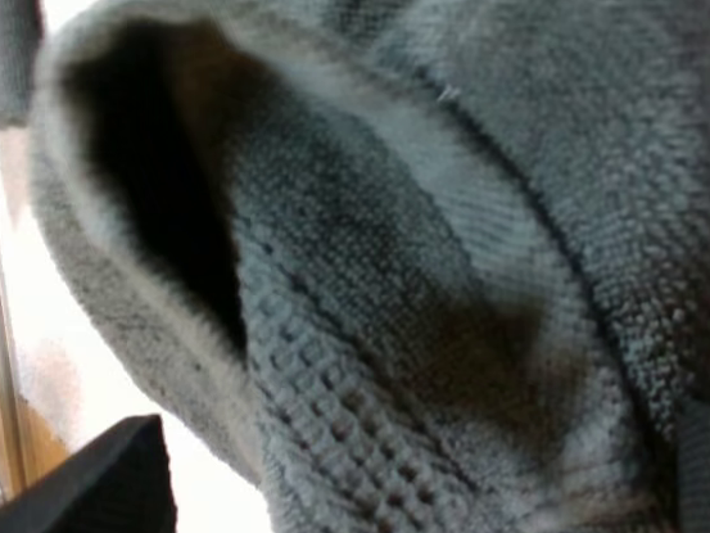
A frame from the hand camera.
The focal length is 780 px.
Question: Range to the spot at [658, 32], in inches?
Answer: 4.5 inches

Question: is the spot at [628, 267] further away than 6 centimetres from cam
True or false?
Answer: true

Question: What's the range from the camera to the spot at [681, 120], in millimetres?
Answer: 113 millimetres

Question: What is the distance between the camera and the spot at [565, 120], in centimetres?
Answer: 12.3 centimetres

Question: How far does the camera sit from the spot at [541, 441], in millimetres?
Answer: 121 millimetres

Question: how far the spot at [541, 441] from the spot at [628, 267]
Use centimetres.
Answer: 3.0 centimetres

